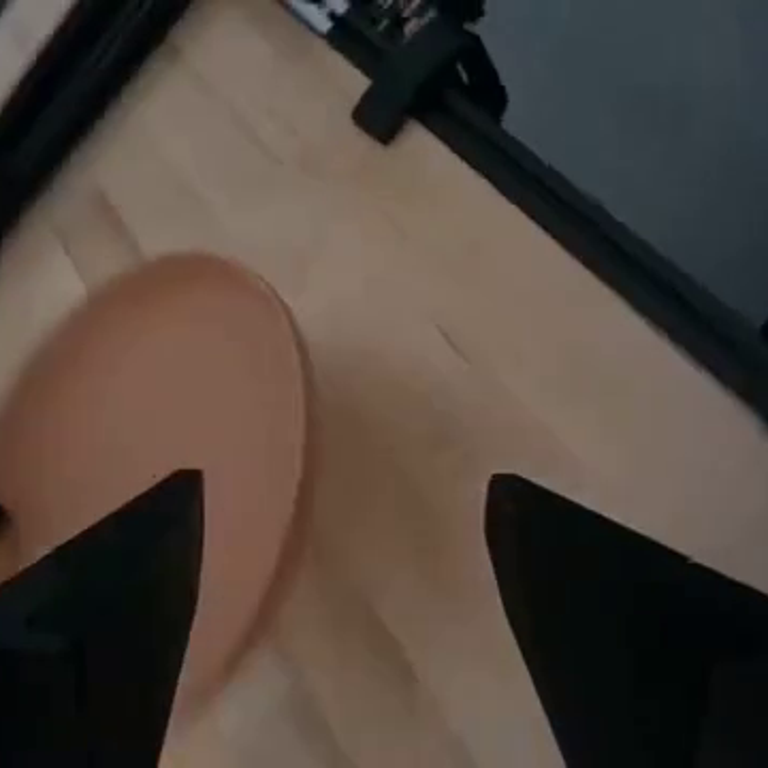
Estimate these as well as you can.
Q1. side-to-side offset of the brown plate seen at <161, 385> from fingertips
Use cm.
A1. Left 6.4cm.

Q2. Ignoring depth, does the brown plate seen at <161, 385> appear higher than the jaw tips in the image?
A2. Yes.

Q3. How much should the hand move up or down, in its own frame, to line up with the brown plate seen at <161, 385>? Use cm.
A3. Down 3.5cm.

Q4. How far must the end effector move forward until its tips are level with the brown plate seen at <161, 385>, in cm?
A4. ~16.0cm.

